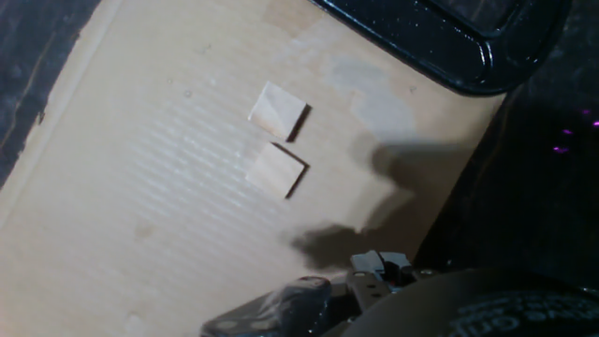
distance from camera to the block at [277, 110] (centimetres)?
Roughly 28.0 cm.
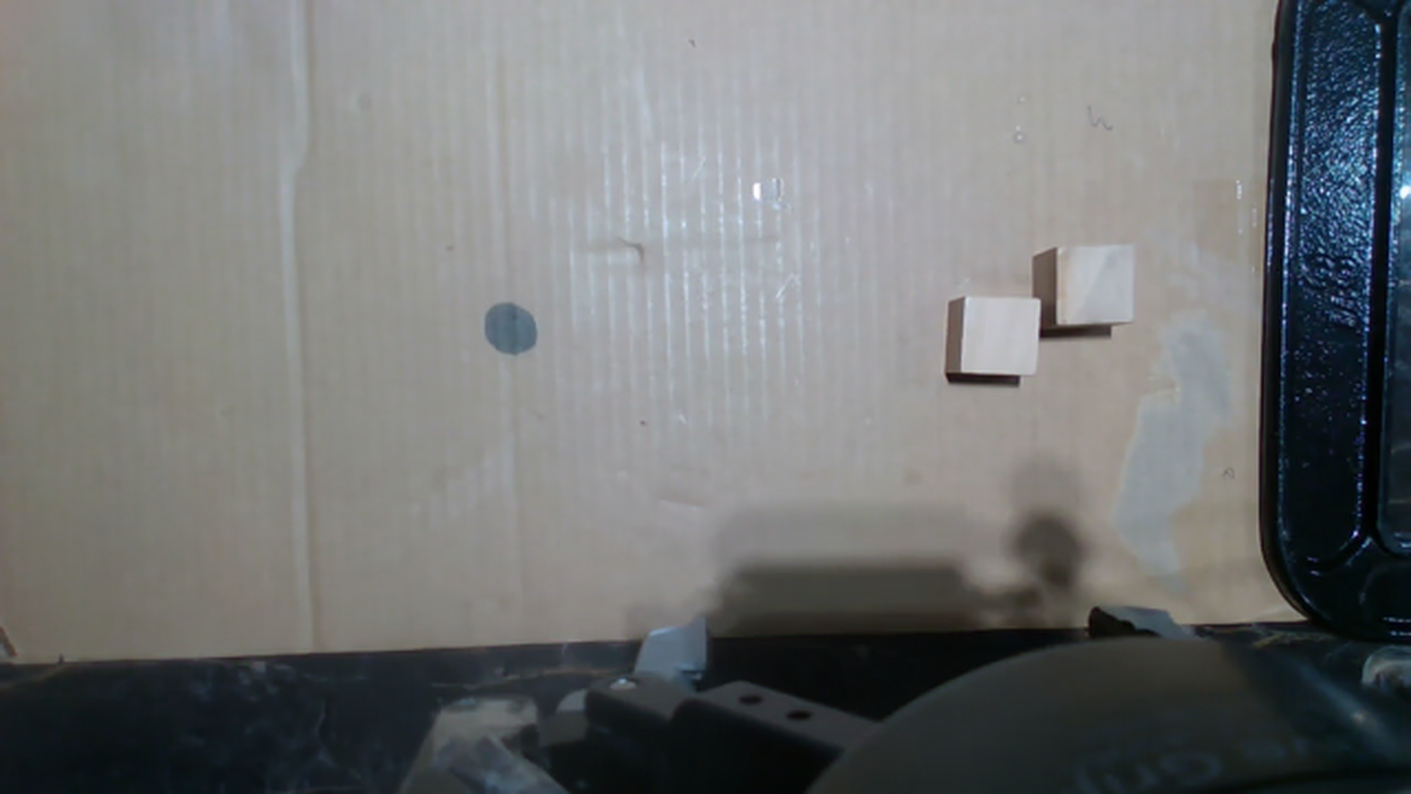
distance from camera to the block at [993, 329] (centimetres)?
Roughly 38.8 cm.
